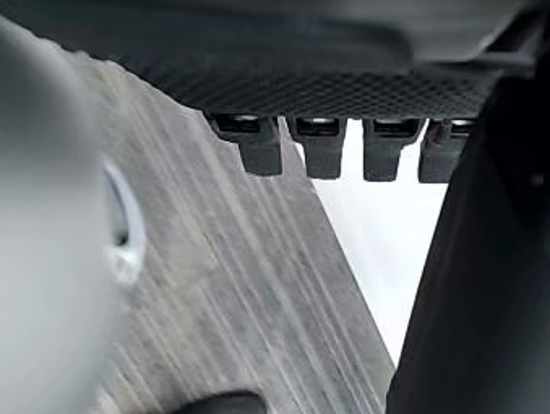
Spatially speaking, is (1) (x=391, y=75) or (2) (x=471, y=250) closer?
(2) (x=471, y=250)

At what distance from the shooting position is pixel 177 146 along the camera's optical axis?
23.97 inches

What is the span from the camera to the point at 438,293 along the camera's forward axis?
0.049 m

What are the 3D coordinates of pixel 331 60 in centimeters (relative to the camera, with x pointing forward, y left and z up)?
(6.0, -0.7, 1.7)

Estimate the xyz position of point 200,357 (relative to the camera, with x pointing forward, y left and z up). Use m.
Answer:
(0.610, 0.092, -0.188)

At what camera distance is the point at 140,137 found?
0.602 m

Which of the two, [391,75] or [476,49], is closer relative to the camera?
[476,49]

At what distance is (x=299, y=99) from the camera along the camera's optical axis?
94 mm

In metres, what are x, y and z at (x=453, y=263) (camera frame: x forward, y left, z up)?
(0.046, -0.018, -0.006)

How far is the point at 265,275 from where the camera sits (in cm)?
62.4

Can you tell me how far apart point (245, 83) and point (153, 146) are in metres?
0.532

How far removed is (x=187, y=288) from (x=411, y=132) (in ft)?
1.704

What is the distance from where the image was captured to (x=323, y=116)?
0.102 m

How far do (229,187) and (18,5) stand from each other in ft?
1.842

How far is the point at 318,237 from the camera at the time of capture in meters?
0.638

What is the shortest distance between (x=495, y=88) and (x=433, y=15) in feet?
0.034

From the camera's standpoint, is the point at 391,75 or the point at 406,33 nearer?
the point at 406,33

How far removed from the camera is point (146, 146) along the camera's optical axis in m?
0.602

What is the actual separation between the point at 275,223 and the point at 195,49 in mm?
567

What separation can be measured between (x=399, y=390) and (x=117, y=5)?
51 mm

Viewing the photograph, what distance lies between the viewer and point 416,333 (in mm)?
53
